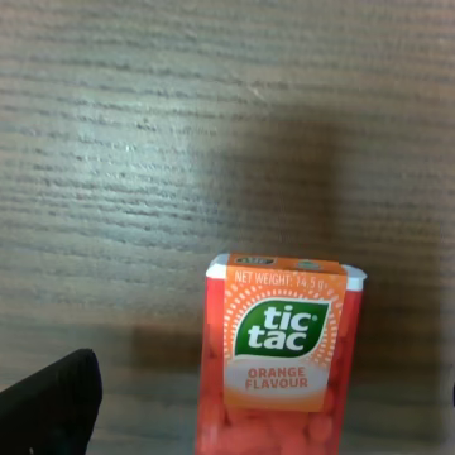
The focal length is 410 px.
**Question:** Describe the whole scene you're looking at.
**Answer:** A box of orange-flavour Tic Tacs with a white top and a green logo is on a brownish-grey wood-grain surface, with its lower end cut off by the bottom of the picture. A black gripper finger reaches in at the lower left, and a sliver of something black shows at the right edge. Light reflects off the upper left of the surface, which is otherwise bare.

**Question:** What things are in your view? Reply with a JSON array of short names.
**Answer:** ["orange Tic Tac box", "wood-grain surface", "black gripper finger"]

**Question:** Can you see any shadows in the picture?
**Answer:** Yes, there are dark shadows in the picture.

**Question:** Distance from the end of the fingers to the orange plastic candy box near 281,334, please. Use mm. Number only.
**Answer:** 16

